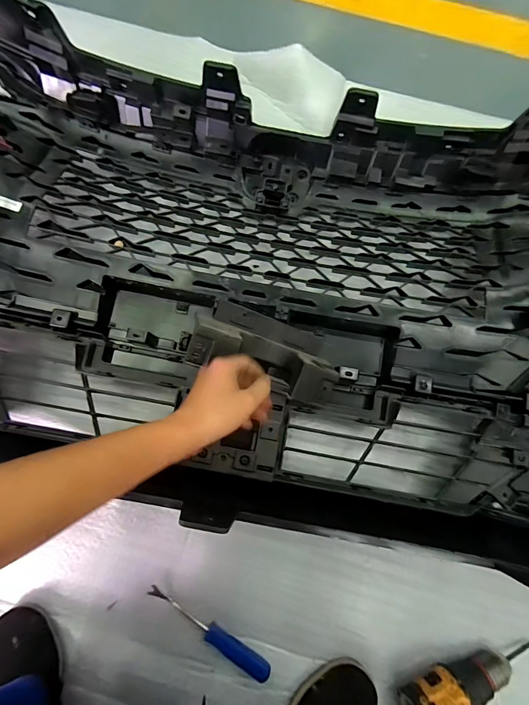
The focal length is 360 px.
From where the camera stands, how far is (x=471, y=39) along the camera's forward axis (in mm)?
845

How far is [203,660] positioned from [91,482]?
0.378 metres

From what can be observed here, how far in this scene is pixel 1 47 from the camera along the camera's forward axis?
56.5 cm

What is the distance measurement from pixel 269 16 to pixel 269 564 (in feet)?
4.139

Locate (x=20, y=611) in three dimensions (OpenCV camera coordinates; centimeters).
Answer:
(-34.2, 36.3, 50.3)

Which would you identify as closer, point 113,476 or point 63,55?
point 113,476

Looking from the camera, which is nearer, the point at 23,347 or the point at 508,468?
the point at 508,468

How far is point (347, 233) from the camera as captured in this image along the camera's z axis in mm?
625

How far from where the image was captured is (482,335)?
0.529 meters

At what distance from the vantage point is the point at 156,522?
1.747ft

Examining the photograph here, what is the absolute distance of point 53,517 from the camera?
0.287 meters

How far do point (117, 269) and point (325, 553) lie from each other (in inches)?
21.11

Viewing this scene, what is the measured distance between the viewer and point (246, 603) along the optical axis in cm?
52.9

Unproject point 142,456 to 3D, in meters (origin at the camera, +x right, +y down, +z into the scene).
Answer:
(-0.114, 0.098, 0.335)

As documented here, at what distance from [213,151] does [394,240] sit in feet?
1.151

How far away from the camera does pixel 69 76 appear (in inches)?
22.80

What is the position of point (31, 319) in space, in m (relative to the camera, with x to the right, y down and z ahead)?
(-0.329, -0.046, 0.507)

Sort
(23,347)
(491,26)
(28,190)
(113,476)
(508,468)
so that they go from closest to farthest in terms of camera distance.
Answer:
(113,476) < (508,468) < (28,190) < (23,347) < (491,26)

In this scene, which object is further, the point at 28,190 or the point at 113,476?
the point at 28,190

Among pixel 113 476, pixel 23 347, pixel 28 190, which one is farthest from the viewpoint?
pixel 23 347

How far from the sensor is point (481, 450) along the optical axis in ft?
1.658

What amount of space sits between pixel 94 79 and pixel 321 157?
0.397 metres

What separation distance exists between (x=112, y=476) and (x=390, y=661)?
1.620 ft
